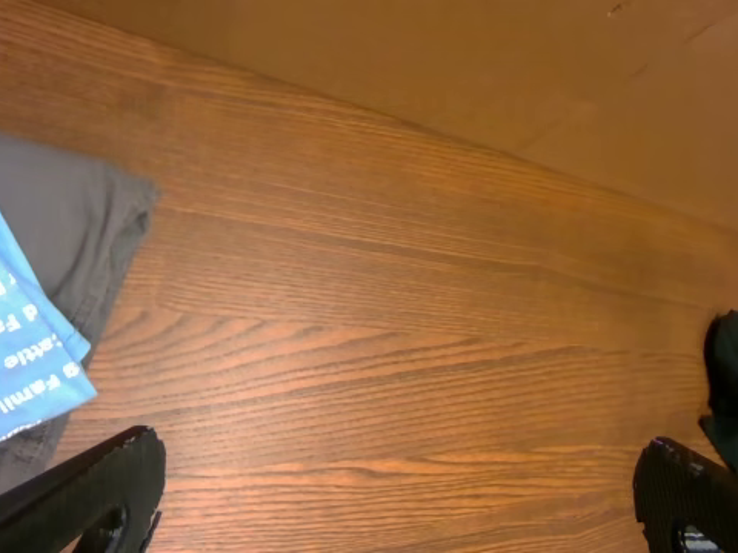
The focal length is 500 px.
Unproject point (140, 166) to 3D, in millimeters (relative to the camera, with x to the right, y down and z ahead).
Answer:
(-190, -92, 430)

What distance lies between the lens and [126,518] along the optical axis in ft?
0.285

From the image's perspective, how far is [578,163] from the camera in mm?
679

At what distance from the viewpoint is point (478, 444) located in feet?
1.662

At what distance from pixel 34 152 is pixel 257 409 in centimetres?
23.8

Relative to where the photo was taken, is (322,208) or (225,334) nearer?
(225,334)

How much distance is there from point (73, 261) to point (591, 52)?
0.473 m

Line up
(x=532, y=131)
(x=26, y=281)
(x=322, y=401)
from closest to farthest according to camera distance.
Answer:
(x=26, y=281)
(x=322, y=401)
(x=532, y=131)

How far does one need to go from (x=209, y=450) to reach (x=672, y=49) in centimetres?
55.2

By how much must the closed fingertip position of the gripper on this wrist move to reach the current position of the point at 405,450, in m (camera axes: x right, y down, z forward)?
(0.029, 0.129, 0.370)

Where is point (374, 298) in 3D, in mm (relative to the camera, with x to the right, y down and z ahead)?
(6, 22, 499)

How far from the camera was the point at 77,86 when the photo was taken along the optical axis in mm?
426

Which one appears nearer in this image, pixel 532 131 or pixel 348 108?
pixel 348 108

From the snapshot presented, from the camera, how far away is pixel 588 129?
1.964 ft

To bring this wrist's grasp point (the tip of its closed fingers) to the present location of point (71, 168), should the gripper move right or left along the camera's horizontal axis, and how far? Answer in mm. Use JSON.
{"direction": "left", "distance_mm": 192}

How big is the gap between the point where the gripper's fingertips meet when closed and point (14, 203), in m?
0.312

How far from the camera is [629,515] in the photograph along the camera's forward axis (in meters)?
0.576

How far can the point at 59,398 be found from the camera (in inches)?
11.72

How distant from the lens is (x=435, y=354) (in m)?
0.515

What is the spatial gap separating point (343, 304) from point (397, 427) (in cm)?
12.7

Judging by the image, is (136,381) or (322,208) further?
(322,208)

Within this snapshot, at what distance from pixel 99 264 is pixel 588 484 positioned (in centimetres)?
54.5

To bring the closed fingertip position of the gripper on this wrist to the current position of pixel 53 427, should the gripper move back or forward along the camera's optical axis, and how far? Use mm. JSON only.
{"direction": "forward", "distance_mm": 231}

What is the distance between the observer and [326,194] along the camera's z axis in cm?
50.8

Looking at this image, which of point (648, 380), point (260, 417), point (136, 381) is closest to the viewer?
point (136, 381)

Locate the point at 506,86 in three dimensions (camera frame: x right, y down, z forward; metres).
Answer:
(0.147, -0.202, 0.522)

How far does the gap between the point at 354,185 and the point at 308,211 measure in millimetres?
65
